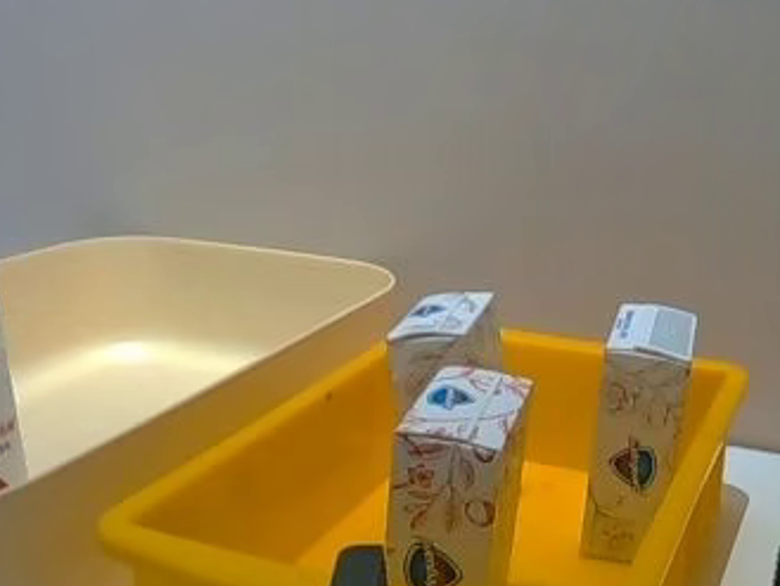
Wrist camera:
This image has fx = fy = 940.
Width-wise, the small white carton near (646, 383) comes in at 3.3 centimetres.
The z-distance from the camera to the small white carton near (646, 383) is 37.1 centimetres.
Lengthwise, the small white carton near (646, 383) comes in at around 11.1 centimetres.
